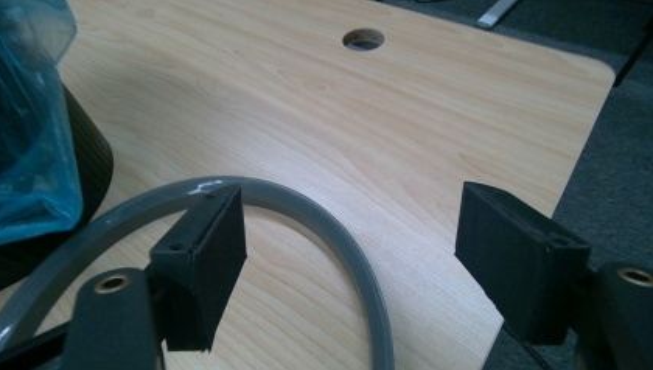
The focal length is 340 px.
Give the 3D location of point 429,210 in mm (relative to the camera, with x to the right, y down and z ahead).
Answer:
(79, 20, 260)

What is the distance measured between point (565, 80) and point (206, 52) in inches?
15.68

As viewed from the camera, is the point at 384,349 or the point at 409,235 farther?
the point at 409,235

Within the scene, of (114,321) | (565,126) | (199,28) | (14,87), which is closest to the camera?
(114,321)

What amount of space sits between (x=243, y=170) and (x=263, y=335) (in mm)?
141

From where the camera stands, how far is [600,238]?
0.928 metres

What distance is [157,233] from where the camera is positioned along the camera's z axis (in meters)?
0.267

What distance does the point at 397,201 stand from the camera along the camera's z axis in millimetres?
267

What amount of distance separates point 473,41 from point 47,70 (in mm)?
395

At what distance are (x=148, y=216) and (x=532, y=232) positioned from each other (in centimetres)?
27.3

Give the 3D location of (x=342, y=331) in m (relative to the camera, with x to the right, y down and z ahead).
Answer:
(0.010, 0.093, 0.214)

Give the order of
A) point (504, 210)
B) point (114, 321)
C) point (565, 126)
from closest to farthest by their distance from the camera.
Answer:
point (114, 321) → point (504, 210) → point (565, 126)

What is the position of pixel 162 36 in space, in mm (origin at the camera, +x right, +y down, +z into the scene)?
(-219, -199, 448)

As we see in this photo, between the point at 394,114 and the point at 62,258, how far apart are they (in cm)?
29.7

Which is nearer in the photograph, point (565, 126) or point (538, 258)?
point (538, 258)

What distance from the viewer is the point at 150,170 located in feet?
1.010

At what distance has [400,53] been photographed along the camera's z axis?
1.250 feet

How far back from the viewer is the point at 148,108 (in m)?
0.361

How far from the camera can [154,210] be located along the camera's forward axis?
0.270m

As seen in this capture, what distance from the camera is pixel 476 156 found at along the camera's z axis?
28.7 cm

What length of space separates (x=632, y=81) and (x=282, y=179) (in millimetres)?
1579

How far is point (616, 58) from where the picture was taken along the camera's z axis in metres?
1.348
